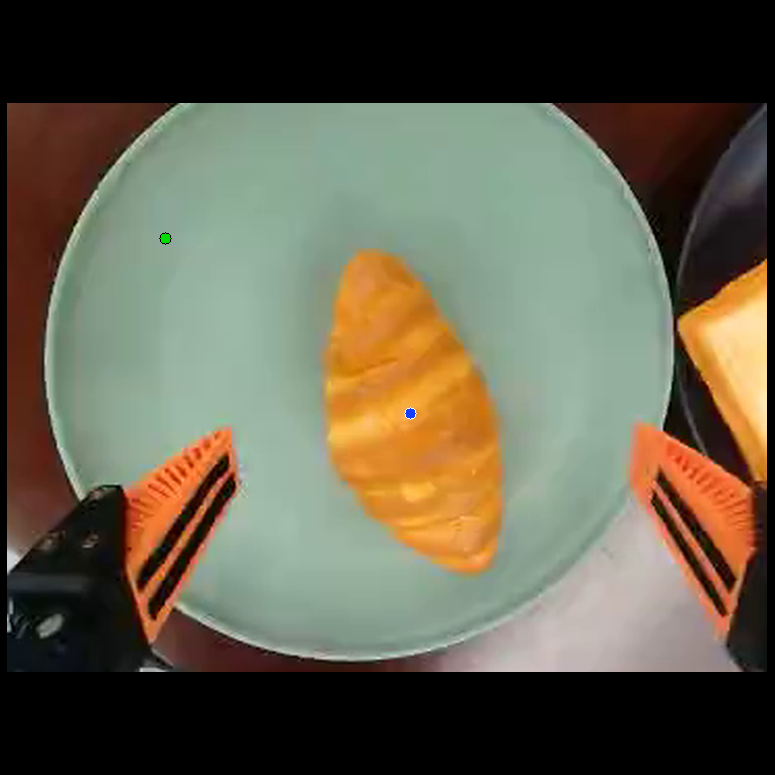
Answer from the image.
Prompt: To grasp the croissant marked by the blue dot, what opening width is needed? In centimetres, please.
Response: about 6.3 cm

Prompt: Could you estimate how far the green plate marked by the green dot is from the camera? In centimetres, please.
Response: about 18.9 cm

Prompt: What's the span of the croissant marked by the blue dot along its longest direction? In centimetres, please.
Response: about 12.0 cm

